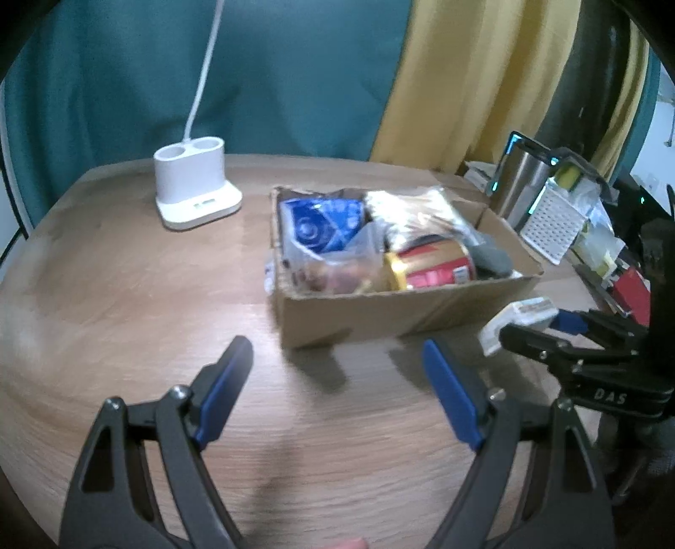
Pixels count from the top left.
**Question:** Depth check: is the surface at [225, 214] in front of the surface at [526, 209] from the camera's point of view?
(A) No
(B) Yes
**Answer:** (B) Yes

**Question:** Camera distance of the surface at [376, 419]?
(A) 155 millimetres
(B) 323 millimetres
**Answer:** (A) 155 millimetres

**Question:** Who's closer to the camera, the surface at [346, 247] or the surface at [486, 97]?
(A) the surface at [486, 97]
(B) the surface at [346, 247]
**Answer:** (B) the surface at [346, 247]

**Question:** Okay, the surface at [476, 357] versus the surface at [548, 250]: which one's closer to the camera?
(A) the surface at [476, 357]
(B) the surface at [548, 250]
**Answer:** (A) the surface at [476, 357]

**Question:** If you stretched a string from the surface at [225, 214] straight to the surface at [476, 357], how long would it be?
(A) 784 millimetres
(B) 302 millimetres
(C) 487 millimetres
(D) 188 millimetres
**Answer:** (B) 302 millimetres

